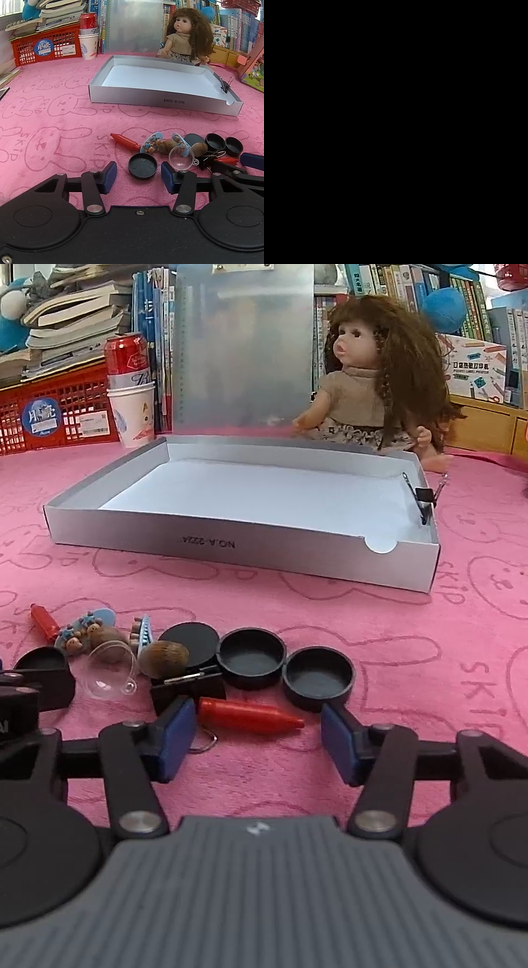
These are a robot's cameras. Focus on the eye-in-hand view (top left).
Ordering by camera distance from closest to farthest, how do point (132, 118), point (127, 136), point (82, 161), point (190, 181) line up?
1. point (190, 181)
2. point (82, 161)
3. point (127, 136)
4. point (132, 118)

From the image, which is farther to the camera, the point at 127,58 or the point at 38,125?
the point at 127,58

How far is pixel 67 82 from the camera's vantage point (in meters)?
0.342

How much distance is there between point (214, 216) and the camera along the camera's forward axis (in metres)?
0.049

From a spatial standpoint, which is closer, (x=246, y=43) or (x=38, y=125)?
(x=38, y=125)

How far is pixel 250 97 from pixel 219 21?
1.403 feet

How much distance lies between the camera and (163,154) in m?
0.189

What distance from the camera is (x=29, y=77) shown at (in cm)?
39.5

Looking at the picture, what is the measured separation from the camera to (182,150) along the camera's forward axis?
0.577ft

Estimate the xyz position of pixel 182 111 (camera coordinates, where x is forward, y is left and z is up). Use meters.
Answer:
(0.261, -0.091, 0.038)

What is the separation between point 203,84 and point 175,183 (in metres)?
0.347

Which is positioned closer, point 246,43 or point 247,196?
point 247,196

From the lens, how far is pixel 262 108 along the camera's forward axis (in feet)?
0.998

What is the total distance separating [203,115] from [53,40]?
0.619 metres

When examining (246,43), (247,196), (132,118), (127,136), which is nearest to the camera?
(247,196)

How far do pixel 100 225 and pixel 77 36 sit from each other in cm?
62.4

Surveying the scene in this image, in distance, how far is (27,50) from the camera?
19.53 inches

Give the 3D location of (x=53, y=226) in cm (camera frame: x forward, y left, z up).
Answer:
(4.5, 3.2, -3.7)

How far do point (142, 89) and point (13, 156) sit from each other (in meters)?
0.230

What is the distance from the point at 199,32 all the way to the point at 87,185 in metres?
0.528

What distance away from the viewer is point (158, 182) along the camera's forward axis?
161 millimetres

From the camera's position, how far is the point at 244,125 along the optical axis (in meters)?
0.242

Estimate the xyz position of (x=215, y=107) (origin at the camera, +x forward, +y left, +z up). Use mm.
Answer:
(250, -154, 46)
